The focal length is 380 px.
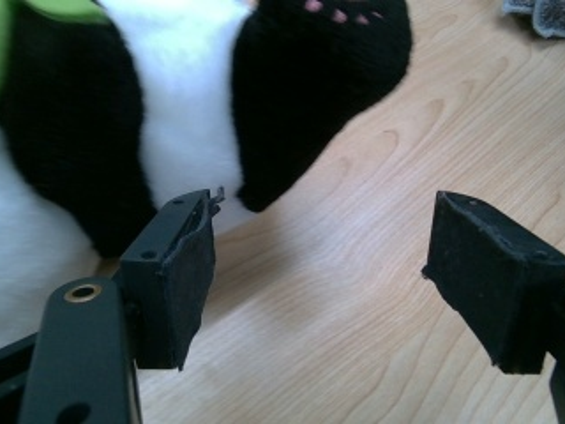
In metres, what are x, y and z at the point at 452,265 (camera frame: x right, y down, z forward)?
(0.040, 0.013, 0.090)

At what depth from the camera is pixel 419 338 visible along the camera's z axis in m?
0.18

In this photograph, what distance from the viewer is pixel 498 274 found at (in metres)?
0.07

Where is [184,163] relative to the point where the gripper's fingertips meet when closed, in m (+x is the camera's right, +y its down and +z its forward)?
(-0.043, -0.024, 0.015)

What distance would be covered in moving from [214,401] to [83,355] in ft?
0.38

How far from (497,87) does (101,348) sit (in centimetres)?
30.7

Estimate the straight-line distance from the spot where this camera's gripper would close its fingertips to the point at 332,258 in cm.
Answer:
8.3

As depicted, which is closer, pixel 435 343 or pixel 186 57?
pixel 186 57

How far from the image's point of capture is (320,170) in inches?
8.73

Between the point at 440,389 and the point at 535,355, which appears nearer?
the point at 535,355

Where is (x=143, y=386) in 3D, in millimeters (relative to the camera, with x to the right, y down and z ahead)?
(-57, 71, 156)

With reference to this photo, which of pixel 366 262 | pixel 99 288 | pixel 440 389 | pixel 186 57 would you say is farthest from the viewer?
pixel 366 262

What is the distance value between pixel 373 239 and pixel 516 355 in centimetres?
13.0

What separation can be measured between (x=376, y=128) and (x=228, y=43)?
0.15m

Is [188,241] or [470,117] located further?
[470,117]

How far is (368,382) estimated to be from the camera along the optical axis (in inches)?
6.48

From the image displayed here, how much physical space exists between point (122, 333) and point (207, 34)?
0.09 m

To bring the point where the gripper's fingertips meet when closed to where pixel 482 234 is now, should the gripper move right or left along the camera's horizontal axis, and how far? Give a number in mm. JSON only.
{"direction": "right", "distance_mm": 31}

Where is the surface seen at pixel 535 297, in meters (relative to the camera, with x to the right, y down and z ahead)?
(0.046, 0.015, 0.069)

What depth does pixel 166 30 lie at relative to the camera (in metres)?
0.11

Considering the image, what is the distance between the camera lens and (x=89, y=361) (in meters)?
0.05

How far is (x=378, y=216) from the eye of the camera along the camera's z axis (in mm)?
209

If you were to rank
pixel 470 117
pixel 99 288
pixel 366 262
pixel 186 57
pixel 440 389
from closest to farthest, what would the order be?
pixel 99 288 < pixel 186 57 < pixel 440 389 < pixel 366 262 < pixel 470 117

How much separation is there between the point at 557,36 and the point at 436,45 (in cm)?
10.5

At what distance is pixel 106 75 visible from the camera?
0.11 metres

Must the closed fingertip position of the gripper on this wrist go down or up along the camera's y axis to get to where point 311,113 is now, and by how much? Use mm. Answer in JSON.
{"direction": "up", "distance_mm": 38}

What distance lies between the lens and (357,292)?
185 millimetres
